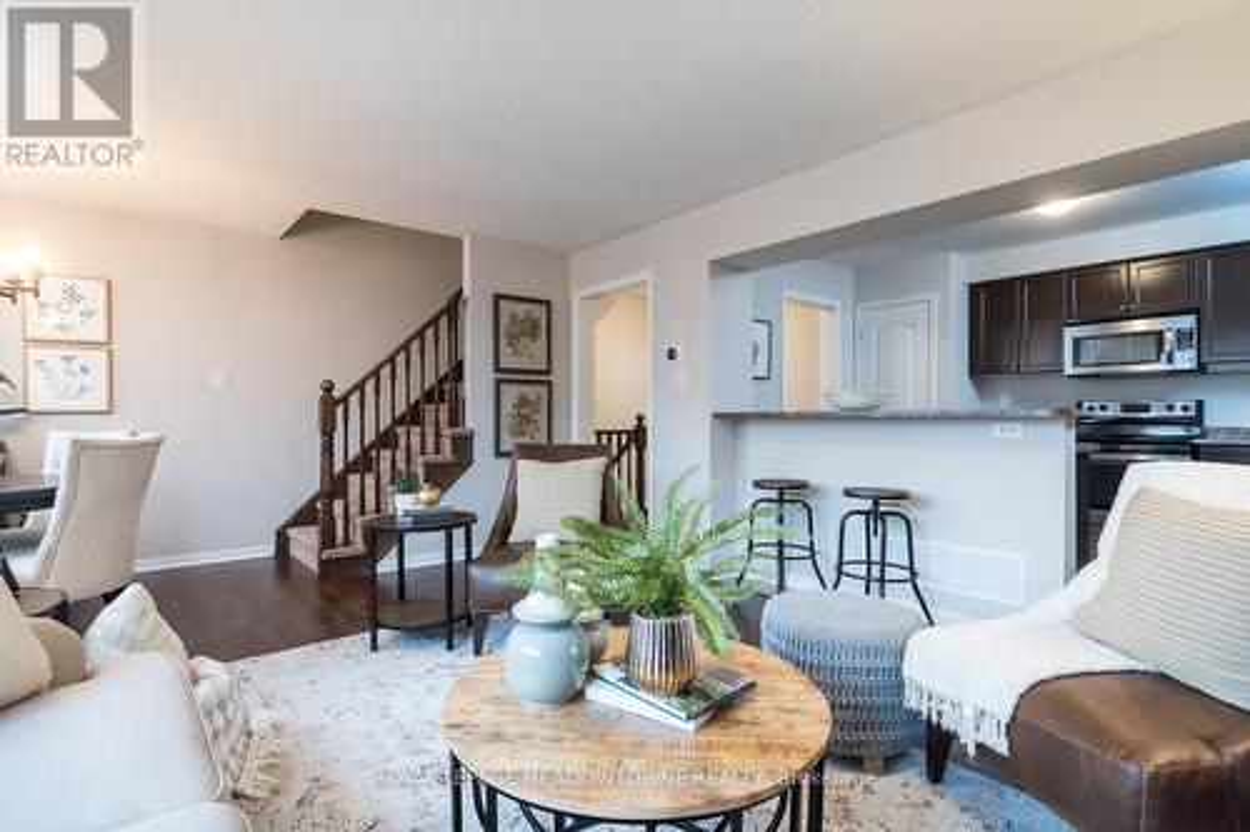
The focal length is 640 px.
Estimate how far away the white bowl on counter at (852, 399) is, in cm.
360.9
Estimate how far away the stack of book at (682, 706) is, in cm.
136.6
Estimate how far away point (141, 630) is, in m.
1.561
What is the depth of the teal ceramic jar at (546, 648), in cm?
135.7
